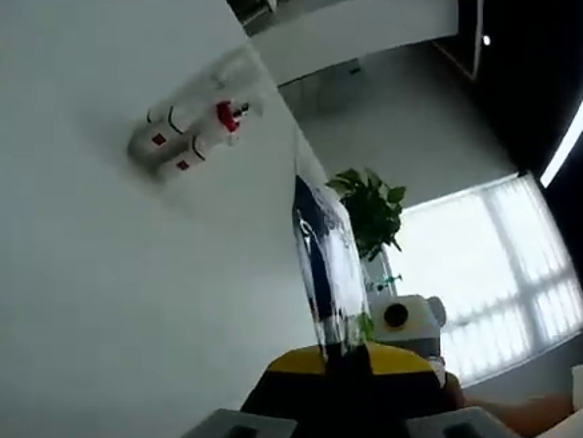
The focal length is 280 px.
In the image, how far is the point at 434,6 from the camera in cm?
193.1

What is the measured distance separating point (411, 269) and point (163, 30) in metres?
2.389

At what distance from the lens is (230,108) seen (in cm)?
32.9

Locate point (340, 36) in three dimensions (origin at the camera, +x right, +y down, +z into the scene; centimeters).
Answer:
(40.7, -179.6, 233.8)

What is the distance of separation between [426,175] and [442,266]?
891 millimetres

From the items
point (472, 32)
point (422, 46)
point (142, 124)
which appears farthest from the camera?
point (422, 46)

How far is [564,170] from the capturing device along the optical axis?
1.656m

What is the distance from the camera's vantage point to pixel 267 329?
0.513 m

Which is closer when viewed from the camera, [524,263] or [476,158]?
[524,263]

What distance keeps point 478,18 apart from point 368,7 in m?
1.111

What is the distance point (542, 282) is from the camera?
169.5 cm

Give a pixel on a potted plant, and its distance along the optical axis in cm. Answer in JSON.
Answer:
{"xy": [368, 210], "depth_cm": 104.5}

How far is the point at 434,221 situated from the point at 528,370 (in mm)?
1684

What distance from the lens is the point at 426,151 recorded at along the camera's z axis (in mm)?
2538

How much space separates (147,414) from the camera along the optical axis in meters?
0.212

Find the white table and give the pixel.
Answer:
[82, 277]

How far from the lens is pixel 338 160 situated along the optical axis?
2.873 metres

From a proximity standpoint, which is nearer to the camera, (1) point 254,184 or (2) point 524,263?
(1) point 254,184

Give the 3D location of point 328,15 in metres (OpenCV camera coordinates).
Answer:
(0.255, -1.905, 2.135)
